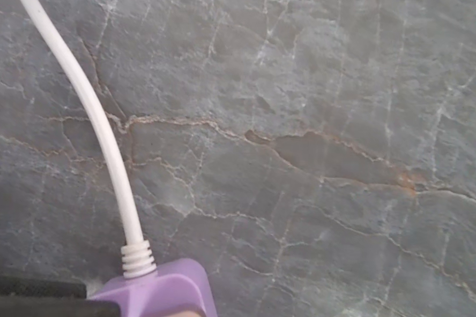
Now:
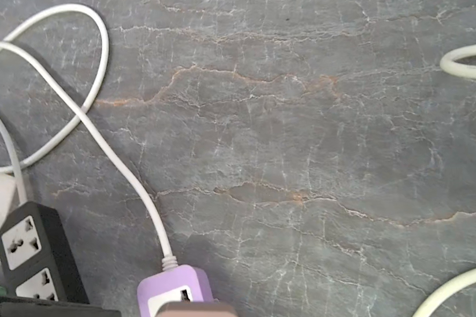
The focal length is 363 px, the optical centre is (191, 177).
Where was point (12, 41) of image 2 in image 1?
out of view
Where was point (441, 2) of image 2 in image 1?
out of view
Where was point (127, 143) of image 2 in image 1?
out of view
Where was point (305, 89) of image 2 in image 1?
out of view
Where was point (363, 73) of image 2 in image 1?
out of view
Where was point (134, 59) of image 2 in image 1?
out of view
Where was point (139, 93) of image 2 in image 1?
out of view
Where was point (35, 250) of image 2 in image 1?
out of view
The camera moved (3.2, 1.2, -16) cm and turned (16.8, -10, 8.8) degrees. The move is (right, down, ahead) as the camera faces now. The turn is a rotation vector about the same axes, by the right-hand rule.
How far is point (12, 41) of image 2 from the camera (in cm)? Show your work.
In image 1: out of view, so can't triangulate
Depth ≈ 44.9 cm
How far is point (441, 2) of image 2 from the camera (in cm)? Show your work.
In image 1: out of view, so can't triangulate
Depth ≈ 30.3 cm
